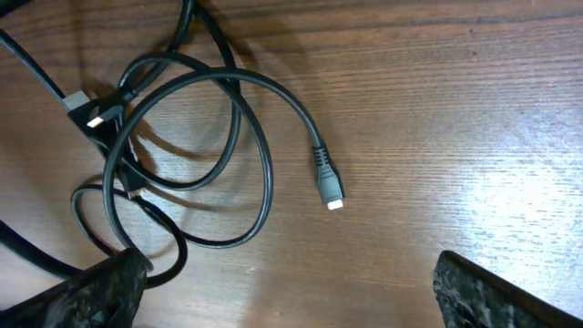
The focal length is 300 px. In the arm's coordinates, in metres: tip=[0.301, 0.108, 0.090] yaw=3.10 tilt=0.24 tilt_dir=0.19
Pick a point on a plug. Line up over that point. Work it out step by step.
Plug: at (329, 186)
Where the gripper would land: (326, 149)
Error right in the image ≈ 0.004 m
Error up in the image ≈ -0.022 m
Image right, in the arm's axes = (cos(yaw), sin(yaw)) = (cos(3.10), sin(3.10)) = (-0.999, 0.042)
Image up, in the arm's axes = (-sin(yaw), cos(yaw)) = (-0.042, -0.999)
Move = error right × image right + error up × image up = 0.004 × (-0.999, 0.042) + (-0.022) × (-0.042, -0.999) = (-0.003, 0.022) m
New position = tip + move = (0.301, 0.108) + (-0.003, 0.022) = (0.298, 0.130) m
Length of the move = √((-0.003)² + 0.022²) = 0.022 m
Lined up before moving (within 0.02 m)? 0.022 ≥ 0.02, so no
